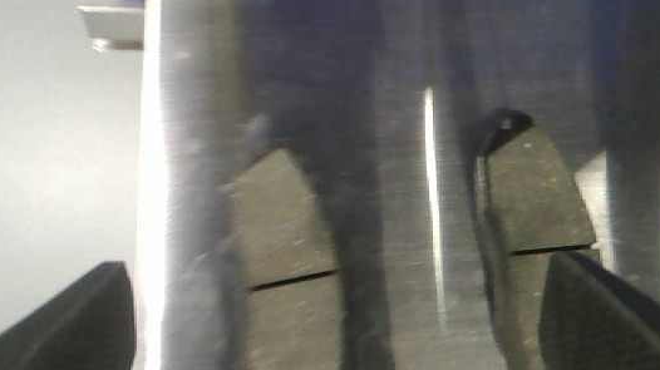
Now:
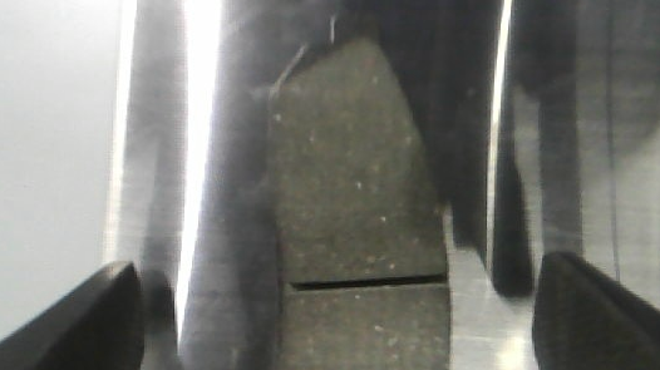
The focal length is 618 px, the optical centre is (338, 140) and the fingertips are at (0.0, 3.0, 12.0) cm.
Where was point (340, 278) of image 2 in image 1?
[276, 279]
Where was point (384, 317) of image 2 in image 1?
[303, 298]
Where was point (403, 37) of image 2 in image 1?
[303, 146]
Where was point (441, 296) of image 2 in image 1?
[332, 282]
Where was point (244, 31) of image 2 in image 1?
[212, 156]
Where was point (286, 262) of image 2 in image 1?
[245, 274]
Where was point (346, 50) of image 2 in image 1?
[270, 155]
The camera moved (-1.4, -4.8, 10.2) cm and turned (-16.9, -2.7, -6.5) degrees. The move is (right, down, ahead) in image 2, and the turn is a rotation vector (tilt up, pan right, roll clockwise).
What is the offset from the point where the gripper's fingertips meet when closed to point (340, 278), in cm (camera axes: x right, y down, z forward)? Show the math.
In image 1: (276, 279)
Lens distortion: small
Corrected for the turn = (276, 279) rotated by (16.9, 2.7, 6.5) degrees = (302, 88)
Parallax in y = 88 - 278 = -190 px
Pixels from centre = 88 - 140 = -52 px
Depth = (focal length * move down - pixels from centre * move ahead) / parallax = (618 * (-4.8) - (-52) * 10.2) / (-190) = (-2966.4 - (-530.4)) / (-190) = -2436 / (-190) = 12.8 cm
Right of the camera = (x - centre x) * depth / focal length = (340 - 338) * 12.8 / 618 = 0.0 cm
Down from the camera = (y - centre y) * depth / focal length = (278 - 140) * 12.8 / 618 = 2.9 cm
Offset = (right, down, depth) - fingertips = (0.0, 2.9, 12.8) - (0.0, 3.0, 12.0) = (0.0, -0.1, 0.8) cm
Is that point where the fingertips would close? maybe
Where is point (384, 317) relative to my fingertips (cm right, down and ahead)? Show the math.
In image 1: (303, 298)
Lens distortion: small
Corrected for the turn = (303, 298) rotated by (16.9, 2.7, 6.5) degrees = (326, 109)
Parallax in y = 109 - 317 = -208 px
Pixels from centre = 109 - 140 = -31 px
Depth = (focal length * move down - pixels from centre * move ahead) / parallax = (618 * (-4.8) - (-31) * 10.2) / (-208) = (-2966.4 - (-316.2)) / (-208) = -2650.2 / (-208) = 12.7 cm
Right of the camera = (x - centre x) * depth / focal length = (384 - 338) * 12.7 / 618 = 0.9 cm
Down from the camera = (y - centre y) * depth / focal length = (317 - 140) * 12.7 / 618 = 3.6 cm
Offset = (right, down, depth) - fingertips = (0.9, 3.6, 12.7) - (0.0, 3.0, 12.0) = (0.9, 0.6, 0.7) cm
Is that point where the fingertips would close? yes
